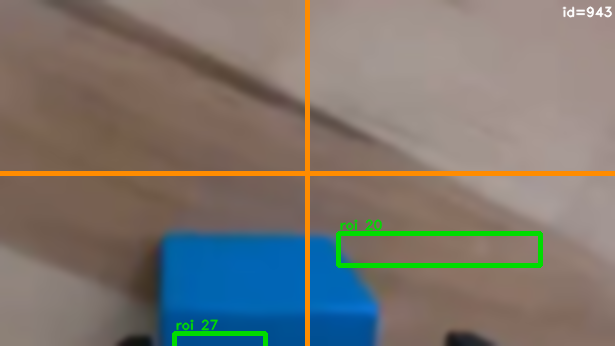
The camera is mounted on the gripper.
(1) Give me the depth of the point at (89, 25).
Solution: 0.105 metres.
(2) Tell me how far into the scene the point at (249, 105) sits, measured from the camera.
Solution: 0.113 metres.
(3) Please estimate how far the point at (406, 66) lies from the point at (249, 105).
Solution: 0.027 metres.
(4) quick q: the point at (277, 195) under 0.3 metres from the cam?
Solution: Yep.
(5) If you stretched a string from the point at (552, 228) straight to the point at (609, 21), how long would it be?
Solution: 0.037 metres.
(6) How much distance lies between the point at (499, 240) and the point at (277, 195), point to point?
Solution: 0.044 metres.
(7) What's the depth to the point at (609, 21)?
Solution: 0.122 metres.
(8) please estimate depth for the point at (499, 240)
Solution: 0.129 metres.
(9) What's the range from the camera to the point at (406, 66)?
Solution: 0.117 metres.
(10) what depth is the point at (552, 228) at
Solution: 0.130 metres.
